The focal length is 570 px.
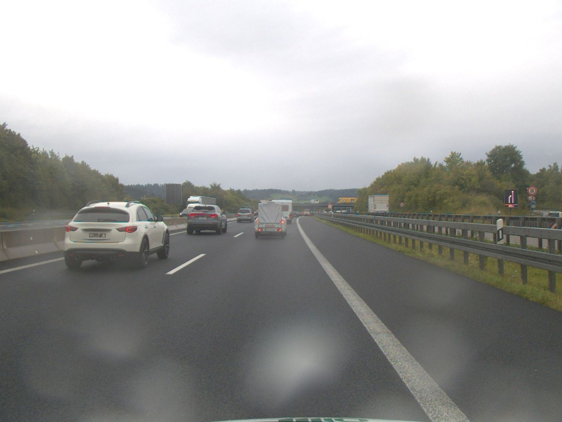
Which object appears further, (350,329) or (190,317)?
(190,317)

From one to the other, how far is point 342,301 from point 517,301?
2983 mm

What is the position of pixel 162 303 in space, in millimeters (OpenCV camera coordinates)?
(-1958, 1447, 9397)

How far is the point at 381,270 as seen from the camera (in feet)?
47.6

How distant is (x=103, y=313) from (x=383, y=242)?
1916cm

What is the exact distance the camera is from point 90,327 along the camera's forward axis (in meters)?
7.41

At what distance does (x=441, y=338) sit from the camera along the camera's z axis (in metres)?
6.76

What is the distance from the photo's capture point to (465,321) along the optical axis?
7.89m

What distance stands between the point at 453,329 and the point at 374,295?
9.87 feet

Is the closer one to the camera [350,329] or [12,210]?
[350,329]

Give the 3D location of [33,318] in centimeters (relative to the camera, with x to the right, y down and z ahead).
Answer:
(-346, 143, 803)

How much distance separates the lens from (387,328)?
7.33 metres

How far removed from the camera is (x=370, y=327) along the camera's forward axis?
24.2 feet

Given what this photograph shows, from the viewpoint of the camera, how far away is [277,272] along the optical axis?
45.9 feet

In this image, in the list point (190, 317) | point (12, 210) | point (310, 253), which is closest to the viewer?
point (190, 317)

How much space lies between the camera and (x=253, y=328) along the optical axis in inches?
287

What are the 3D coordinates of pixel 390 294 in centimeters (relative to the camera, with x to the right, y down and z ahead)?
(202, 146, 1043)

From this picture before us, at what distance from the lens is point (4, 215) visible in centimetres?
7172

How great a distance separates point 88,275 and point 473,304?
8.45 meters

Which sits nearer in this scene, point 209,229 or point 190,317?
point 190,317

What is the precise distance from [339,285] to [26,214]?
3075 inches

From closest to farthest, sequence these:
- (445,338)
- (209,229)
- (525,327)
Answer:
(445,338) → (525,327) → (209,229)

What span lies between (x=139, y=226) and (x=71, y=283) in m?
2.90
